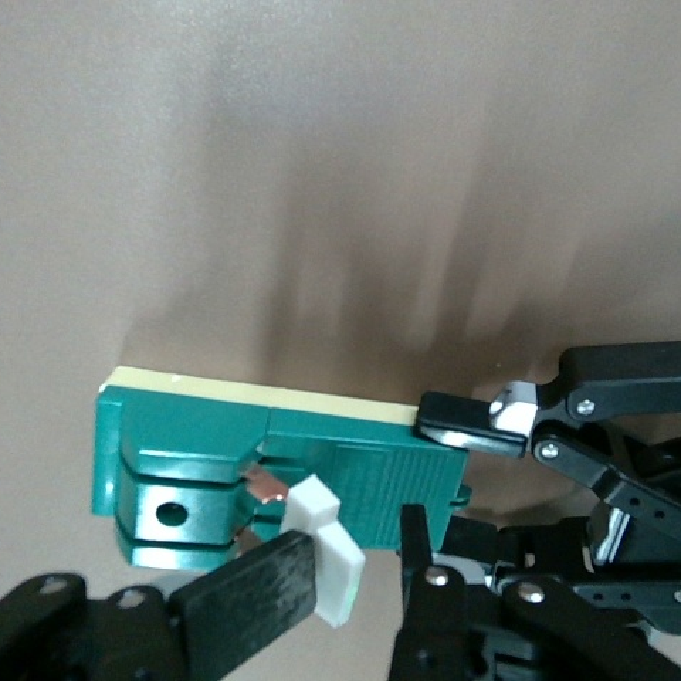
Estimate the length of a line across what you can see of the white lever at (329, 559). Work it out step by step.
Physical size ~ 3.6 cm
Edge pixels: (298, 484), (350, 611)
Size in pixels = sqrt((350 - 298)**2 + (611 - 484)**2) = 137 px
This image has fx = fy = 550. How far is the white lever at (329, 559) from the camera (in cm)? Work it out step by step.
Distance from the camera = focal length * physical size / size in pixels = 550 * 3.6 / 137 = 14.5 cm
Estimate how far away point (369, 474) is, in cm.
17.7
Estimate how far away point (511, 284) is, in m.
0.191
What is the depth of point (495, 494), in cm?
22.3
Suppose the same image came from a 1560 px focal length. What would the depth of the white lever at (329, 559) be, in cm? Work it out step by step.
Distance from the camera = focal length * physical size / size in pixels = 1560 * 3.6 / 137 = 41.0 cm
